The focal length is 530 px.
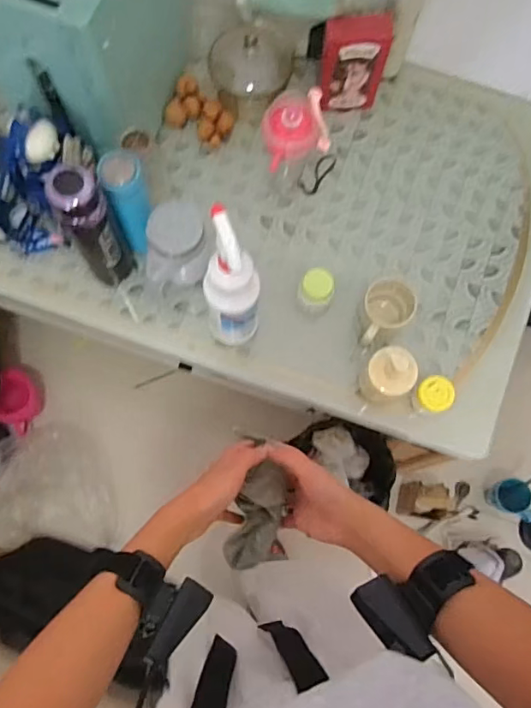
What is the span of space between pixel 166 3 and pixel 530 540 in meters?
1.318

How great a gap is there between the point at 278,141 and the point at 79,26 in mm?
321

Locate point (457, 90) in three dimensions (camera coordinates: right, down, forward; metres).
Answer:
(0.364, -0.486, 1.135)

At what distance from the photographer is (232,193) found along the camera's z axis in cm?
105.6

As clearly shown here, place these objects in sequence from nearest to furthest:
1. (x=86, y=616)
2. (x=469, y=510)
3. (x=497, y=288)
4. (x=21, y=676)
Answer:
(x=21, y=676) → (x=86, y=616) → (x=497, y=288) → (x=469, y=510)

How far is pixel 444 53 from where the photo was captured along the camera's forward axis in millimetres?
1159

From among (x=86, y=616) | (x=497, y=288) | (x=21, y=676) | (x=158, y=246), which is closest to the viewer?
(x=21, y=676)

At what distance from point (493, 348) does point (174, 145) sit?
691 mm

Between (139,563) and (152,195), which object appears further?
(152,195)

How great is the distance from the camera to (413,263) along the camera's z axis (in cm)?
101.9

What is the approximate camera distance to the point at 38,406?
4.240 ft

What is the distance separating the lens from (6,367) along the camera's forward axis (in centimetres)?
125.6

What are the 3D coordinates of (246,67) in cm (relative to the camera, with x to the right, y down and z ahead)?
(-3.8, -49.0, 103.5)

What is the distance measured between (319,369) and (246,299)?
0.279 metres

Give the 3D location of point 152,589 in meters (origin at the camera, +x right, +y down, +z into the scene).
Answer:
(-0.089, 0.188, 0.393)

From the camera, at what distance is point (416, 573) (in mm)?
411

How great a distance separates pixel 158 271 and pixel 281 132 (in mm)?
292

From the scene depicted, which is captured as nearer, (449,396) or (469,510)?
(449,396)

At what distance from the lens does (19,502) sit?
111.5cm

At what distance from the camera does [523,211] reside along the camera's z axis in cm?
104.8

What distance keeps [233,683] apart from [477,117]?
3.516 ft

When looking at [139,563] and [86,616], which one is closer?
[86,616]

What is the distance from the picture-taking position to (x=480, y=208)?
1.051m
